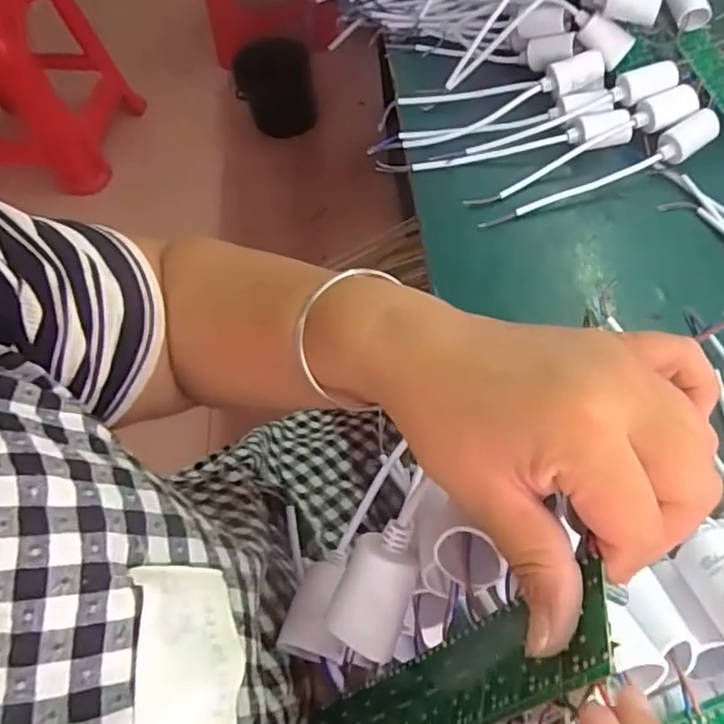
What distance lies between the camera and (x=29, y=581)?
204 millimetres

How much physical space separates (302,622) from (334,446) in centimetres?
27.5

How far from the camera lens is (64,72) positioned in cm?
179.8

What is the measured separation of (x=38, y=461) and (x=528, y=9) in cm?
52.0

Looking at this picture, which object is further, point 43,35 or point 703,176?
point 43,35

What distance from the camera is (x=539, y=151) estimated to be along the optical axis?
0.52 m

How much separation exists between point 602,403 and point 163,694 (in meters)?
0.17

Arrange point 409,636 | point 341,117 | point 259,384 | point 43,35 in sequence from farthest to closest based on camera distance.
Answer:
point 341,117, point 43,35, point 259,384, point 409,636

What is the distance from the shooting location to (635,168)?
1.582ft

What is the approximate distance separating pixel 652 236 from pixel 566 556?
366 millimetres

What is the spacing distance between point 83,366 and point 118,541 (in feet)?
0.28

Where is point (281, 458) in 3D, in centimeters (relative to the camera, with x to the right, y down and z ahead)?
(-6.6, 8.4, 55.8)

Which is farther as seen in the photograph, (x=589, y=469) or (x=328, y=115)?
(x=328, y=115)

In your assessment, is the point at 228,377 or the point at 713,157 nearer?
the point at 228,377

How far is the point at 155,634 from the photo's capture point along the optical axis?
216 millimetres

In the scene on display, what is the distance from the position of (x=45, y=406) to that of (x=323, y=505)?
30.5 cm

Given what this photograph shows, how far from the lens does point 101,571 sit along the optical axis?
0.704 feet

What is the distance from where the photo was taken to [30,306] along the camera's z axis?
9.91 inches

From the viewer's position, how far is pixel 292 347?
0.961 ft

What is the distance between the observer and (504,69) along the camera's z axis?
58.4 centimetres

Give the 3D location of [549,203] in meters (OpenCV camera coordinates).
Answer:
(0.156, -0.130, 0.490)

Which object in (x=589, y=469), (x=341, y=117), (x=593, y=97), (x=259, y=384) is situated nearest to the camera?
(x=589, y=469)

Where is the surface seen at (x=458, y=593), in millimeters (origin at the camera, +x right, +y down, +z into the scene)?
(42, 96, 258)
